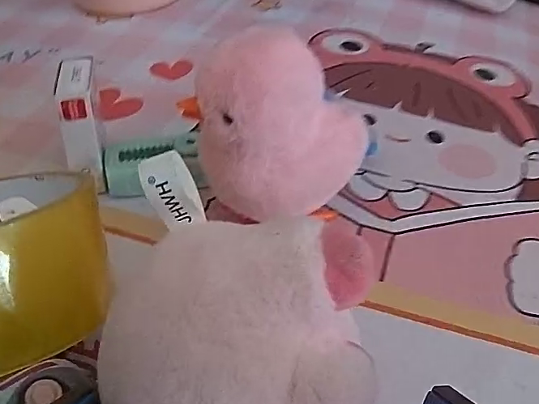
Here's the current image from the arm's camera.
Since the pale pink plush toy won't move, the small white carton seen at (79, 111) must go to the right in the image to meet it.
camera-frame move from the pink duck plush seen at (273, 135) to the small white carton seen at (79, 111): 8 centimeters left, 2 centimeters up and 3 centimeters forward
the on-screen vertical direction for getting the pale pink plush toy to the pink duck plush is up
